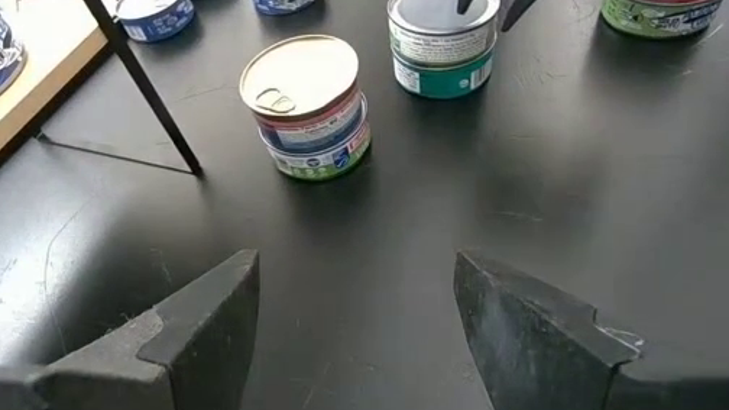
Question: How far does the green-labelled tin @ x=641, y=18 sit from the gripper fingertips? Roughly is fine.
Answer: 16 in

